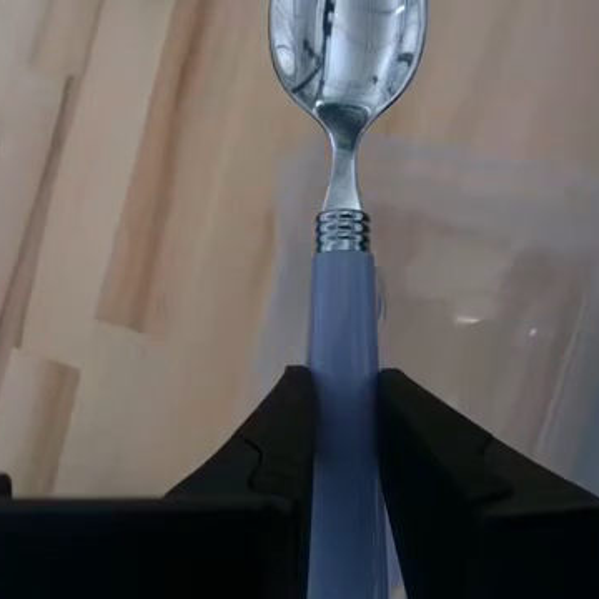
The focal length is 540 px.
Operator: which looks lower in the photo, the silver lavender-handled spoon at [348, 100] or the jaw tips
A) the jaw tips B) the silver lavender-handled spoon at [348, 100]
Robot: A
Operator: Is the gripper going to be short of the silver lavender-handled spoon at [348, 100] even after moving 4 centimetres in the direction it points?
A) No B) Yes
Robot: A
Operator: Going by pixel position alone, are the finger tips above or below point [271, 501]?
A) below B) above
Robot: B
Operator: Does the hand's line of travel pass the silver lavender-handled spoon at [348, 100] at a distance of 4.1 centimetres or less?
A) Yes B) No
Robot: B
